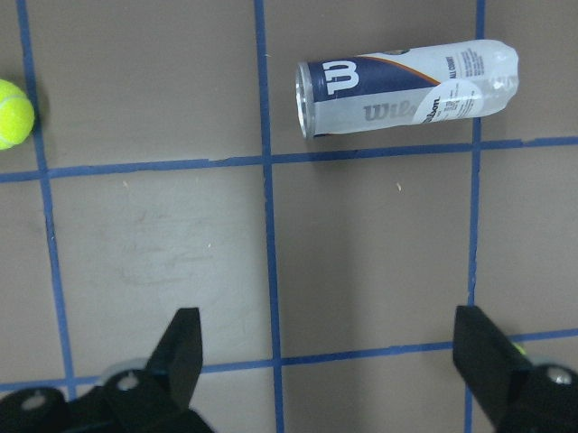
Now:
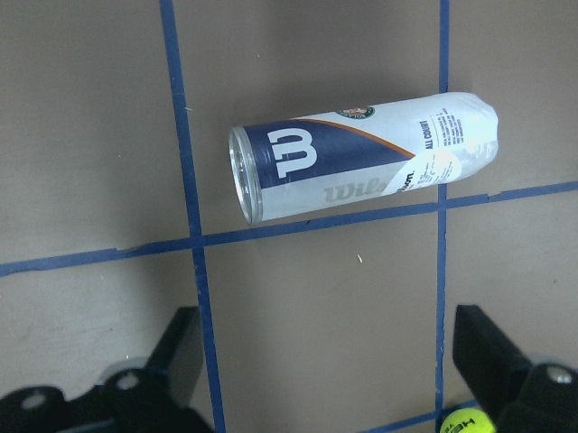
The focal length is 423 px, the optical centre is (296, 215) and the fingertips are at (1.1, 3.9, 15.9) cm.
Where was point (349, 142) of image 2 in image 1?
[386, 71]
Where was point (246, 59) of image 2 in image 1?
[314, 18]
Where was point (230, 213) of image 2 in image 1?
[294, 138]
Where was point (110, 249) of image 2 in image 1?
[204, 159]
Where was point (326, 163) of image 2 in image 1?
[366, 85]
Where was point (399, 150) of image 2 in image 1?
[427, 78]
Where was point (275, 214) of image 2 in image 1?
[326, 128]
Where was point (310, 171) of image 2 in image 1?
[352, 91]
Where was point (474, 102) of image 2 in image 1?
[498, 45]
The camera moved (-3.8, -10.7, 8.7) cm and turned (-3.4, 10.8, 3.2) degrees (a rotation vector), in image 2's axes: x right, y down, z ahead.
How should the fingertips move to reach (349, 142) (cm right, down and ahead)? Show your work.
In image 1: (386, 71)
Lens distortion: small
Corrected for the turn = (386, 71) rotated by (3.4, -10.8, -3.2) degrees = (297, 43)
Disparity in y = 43 - 142 = -99 px
Pixels from centre = 43 - 215 = -172 px
Depth = (focal length · move down - pixels from centre · move ahead) / disparity = (423 · (-10.7) - (-172) · 8.7) / (-99) = (-4526.1 - (-1496.4)) / (-99) = -3029.7 / (-99) = 30.6 cm
Right of the camera = (x - centre x) · depth / focal length = (349 - 296) · 30.6 / 423 = 3.8 cm
Down from the camera = (y - centre y) · depth / focal length = (142 - 215) · 30.6 / 423 = -5.3 cm
From the fingertips = (right, down, depth) - fingertips = (3.8, -5.3, 30.6) - (1.1, 3.9, 15.9) = (2.7, -9.2, 14.7) cm
Would the fingertips close on that exact spot? no
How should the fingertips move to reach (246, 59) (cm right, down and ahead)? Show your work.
In image 1: (314, 18)
Lens distortion: small
Corrected for the turn = (314, 18) rotated by (3.4, -10.8, -3.2) degrees = (221, -15)
Disparity in y = -15 - 59 = -74 px
Pixels from centre = -15 - 215 = -230 px
Depth = (focal length · move down - pixels from centre · move ahead) / disparity = (423 · (-10.7) - (-230) · 8.7) / (-74) = (-4526.1 - (-2001)) / (-74) = -2525.1 / (-74) = 34.1 cm
Right of the camera = (x - centre x) · depth / focal length = (246 - 296) · 34.1 / 423 = -4.0 cm
Down from the camera = (y - centre y) · depth / focal length = (59 - 215) · 34.1 / 423 = -12.6 cm
From the fingertips = (right, down, depth) - fingertips = (-4.0, -12.6, 34.1) - (1.1, 3.9, 15.9) = (-5.1, -16.5, 18.2) cm
Would the fingertips close on that exact spot? no
